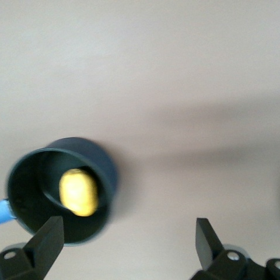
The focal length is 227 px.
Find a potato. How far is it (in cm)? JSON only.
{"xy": [79, 192], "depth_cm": 37.8}
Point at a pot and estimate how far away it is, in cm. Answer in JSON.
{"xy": [28, 193], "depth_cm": 39.5}
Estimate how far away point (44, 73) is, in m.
0.382
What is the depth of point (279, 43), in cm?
34.2
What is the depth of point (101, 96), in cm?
38.5
